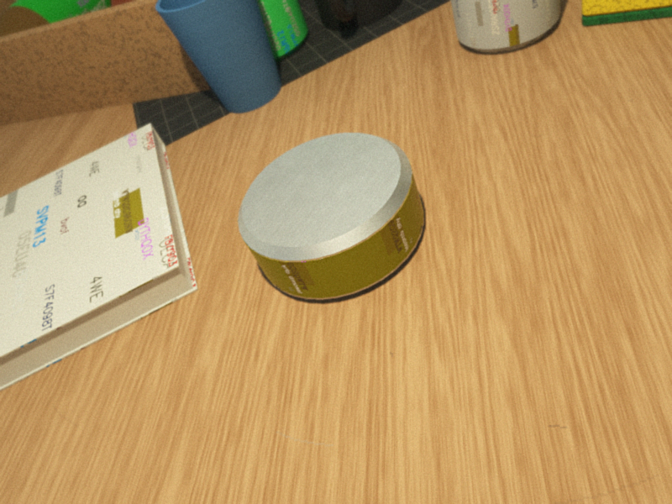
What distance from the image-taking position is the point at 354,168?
9.73 inches

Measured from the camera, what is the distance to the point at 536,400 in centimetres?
18.4

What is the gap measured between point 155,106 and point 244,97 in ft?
0.369

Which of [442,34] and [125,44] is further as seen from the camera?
[125,44]

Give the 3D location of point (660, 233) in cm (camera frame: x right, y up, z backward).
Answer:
(12.9, 0.7, -21.3)

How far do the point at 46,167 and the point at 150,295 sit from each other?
239 mm

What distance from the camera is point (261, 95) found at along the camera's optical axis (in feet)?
1.267

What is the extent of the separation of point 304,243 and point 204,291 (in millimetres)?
80

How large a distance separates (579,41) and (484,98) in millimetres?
70

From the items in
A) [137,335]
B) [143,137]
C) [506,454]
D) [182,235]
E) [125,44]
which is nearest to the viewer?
[506,454]

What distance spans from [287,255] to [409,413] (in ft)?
0.262

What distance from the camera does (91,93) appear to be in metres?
0.478

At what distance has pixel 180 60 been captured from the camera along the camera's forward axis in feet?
1.398

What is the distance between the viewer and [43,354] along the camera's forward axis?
0.892ft

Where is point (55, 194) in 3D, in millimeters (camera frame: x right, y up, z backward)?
(-187, 38, -359)

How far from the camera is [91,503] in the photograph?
213 mm

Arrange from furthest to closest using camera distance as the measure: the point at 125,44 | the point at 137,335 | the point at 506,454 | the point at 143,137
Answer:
the point at 125,44 > the point at 143,137 > the point at 137,335 > the point at 506,454

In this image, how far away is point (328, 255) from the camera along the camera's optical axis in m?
0.220

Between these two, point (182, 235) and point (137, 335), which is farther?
point (182, 235)

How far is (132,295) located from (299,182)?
0.333 ft

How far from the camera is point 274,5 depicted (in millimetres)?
404

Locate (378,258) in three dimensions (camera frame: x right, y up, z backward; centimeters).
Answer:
(1.8, -0.3, -22.9)

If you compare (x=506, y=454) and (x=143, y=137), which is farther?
(x=143, y=137)
